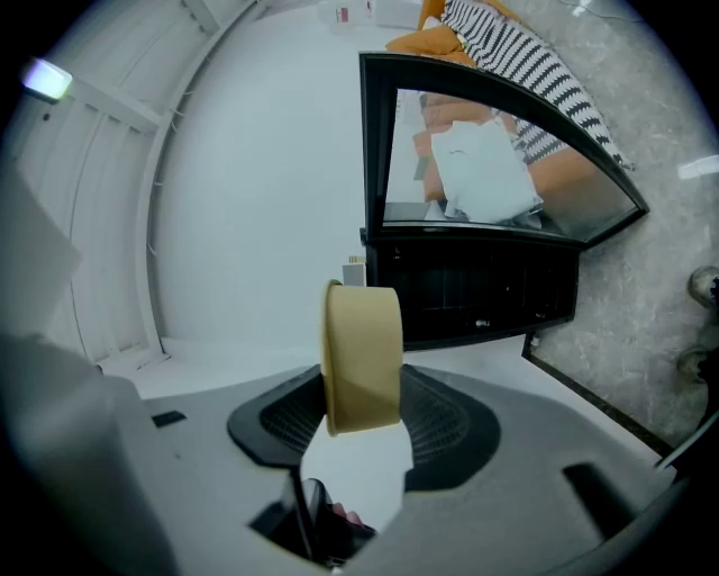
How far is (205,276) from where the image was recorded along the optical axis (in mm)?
846

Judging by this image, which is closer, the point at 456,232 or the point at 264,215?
the point at 456,232

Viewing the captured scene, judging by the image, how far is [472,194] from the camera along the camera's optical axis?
480 millimetres

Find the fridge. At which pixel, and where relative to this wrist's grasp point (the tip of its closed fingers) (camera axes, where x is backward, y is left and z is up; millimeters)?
(472, 288), offset (-571, -502, 40)

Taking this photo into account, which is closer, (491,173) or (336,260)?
(491,173)

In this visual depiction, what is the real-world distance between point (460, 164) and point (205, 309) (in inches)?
61.20

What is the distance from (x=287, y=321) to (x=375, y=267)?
2.029ft

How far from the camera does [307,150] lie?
0.755 metres

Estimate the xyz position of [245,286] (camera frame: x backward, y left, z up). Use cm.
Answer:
(-84.5, 64.7, -0.3)

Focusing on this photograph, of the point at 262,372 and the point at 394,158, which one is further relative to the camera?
the point at 262,372

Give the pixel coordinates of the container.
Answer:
(362,358)

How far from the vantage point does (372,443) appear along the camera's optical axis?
1.598 feet

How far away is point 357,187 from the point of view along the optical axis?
78.0 cm

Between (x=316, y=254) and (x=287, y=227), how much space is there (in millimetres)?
214

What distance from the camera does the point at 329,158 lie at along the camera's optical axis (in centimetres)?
76.1

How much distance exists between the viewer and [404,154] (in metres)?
0.245

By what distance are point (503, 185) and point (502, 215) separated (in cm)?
9.5

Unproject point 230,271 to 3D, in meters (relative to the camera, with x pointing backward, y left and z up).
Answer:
(-0.839, 0.750, 0.081)

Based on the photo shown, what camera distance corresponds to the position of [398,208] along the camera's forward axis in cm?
37.5
